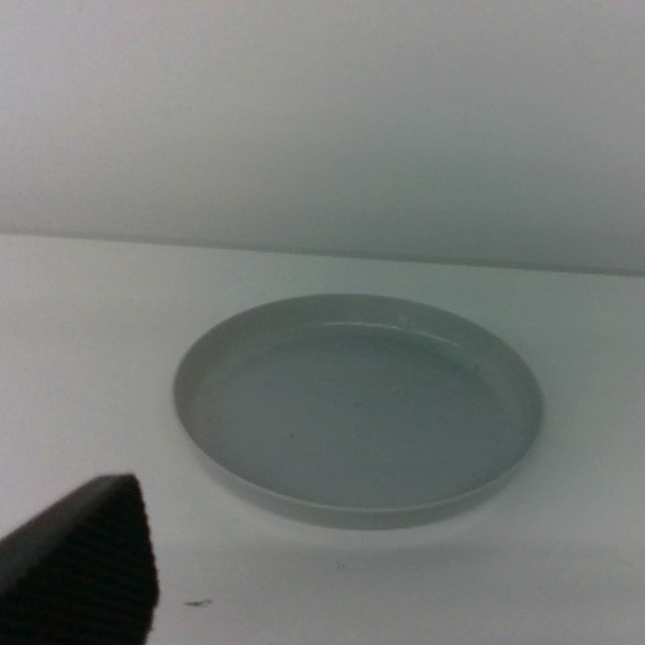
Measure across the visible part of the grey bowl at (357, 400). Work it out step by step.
Real size ≈ 18.7 cm
Edges: (173, 397), (540, 424)
Apparent size = √((540 − 173)² + (424 − 397)²) = 368 px
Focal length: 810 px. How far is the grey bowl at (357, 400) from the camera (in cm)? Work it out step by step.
Depth = focal length × real size ÷ apparent size = 810 × 18.7 ÷ 368 = 41.2 cm
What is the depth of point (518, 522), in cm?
37.2
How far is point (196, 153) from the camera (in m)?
0.591
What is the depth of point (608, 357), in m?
0.510
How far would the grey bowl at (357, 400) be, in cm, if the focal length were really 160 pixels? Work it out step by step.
Depth = focal length × real size ÷ apparent size = 160 × 18.7 ÷ 368 = 8.1 cm
